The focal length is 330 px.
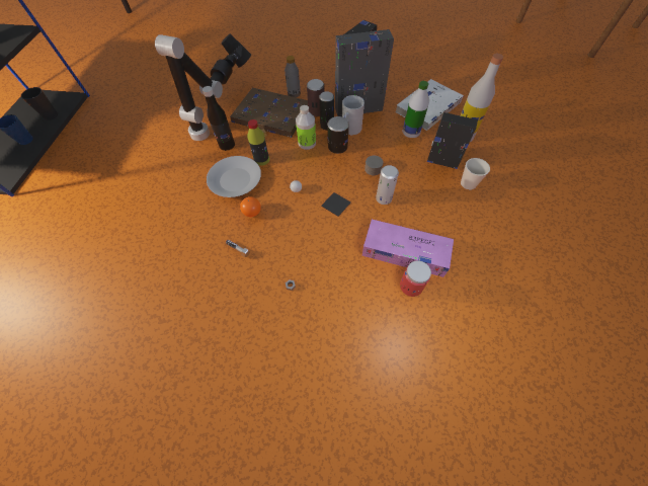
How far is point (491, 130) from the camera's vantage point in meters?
1.253

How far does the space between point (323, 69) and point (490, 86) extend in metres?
0.734

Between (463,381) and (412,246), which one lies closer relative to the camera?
(463,381)

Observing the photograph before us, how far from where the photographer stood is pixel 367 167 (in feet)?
3.729

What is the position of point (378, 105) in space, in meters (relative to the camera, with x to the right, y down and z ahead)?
(0.212, -0.538, 1.295)

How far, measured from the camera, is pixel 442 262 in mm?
910

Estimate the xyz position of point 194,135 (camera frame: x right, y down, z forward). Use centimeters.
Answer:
(-47.9, -40.0, 122.7)

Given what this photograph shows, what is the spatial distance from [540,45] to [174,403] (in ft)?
6.637

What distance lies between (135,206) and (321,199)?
623 millimetres

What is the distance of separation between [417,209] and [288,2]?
4.808 ft

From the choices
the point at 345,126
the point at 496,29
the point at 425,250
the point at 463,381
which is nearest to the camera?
the point at 463,381

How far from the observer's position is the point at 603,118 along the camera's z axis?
1272 mm

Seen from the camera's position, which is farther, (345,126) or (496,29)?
(496,29)

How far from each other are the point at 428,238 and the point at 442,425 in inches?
18.68

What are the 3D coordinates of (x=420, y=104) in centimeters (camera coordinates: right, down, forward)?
(32.7, -46.8, 111.9)

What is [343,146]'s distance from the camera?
1178mm

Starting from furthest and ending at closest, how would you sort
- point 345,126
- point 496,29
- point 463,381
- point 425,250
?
point 496,29 > point 345,126 > point 425,250 > point 463,381

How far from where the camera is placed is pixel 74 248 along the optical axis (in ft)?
3.364

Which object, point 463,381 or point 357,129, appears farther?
point 357,129

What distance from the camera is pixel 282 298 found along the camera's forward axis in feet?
3.049

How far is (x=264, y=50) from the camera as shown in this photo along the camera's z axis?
155.5 cm

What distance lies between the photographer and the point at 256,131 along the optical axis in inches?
42.14

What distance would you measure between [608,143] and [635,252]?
468 millimetres
